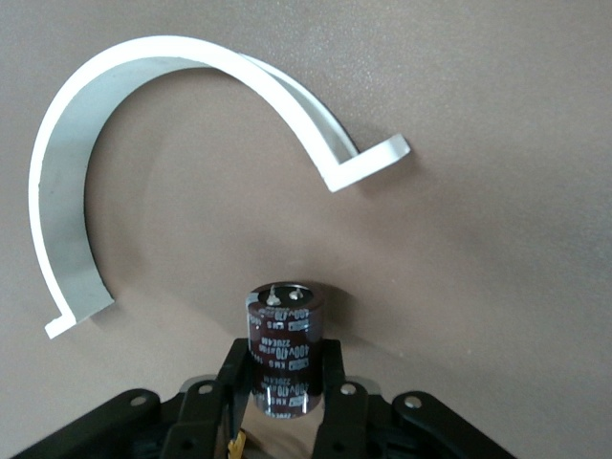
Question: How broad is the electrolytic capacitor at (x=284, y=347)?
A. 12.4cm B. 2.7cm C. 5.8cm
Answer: B

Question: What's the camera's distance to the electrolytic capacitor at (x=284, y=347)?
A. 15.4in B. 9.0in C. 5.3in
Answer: C

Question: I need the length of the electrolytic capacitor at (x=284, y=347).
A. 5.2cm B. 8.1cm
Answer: A

